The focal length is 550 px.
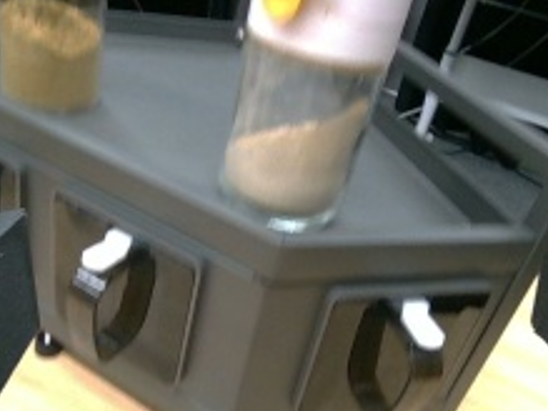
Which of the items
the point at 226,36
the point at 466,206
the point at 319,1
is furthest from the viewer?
the point at 226,36

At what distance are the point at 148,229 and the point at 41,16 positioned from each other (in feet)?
0.457

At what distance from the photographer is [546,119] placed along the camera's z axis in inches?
84.75

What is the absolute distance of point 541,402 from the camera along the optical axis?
307 millimetres

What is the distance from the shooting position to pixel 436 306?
0.211 meters

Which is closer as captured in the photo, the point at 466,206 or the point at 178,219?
the point at 178,219

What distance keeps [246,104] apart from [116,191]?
6.1cm

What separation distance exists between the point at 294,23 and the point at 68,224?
11.8 cm

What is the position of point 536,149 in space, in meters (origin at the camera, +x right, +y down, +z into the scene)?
(0.107, -0.023, 0.229)

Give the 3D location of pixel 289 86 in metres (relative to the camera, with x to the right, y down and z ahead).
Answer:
(0.005, -0.043, 0.199)

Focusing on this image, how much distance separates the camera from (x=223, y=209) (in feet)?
0.596

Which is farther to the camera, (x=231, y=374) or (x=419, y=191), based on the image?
(x=419, y=191)

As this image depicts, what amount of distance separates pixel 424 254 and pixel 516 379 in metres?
0.165

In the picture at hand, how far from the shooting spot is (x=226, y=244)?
0.184 meters

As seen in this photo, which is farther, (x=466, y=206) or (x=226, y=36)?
(x=226, y=36)

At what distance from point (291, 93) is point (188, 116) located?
12.8 cm

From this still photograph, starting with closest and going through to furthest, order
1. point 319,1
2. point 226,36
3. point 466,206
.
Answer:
point 319,1 < point 466,206 < point 226,36

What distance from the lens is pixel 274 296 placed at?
184 mm

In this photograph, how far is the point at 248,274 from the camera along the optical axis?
0.598 feet

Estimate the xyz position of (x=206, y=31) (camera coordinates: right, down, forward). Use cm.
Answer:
(-5.6, -14.2, 43.7)

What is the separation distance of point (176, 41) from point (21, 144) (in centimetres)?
23.2

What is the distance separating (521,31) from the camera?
6.967 ft

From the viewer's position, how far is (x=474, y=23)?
2.209 meters
